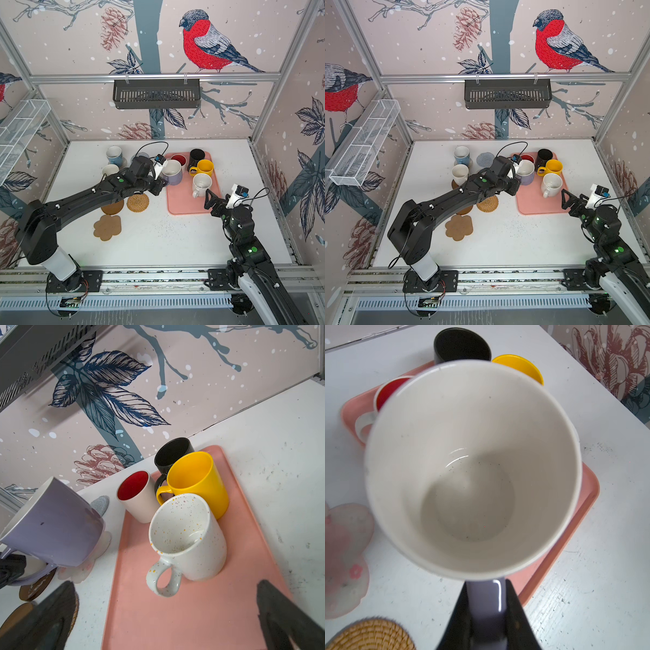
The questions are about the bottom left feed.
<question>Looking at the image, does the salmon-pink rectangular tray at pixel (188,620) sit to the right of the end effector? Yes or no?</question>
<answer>Yes.</answer>
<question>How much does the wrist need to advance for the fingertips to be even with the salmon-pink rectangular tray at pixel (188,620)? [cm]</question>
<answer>8.1</answer>
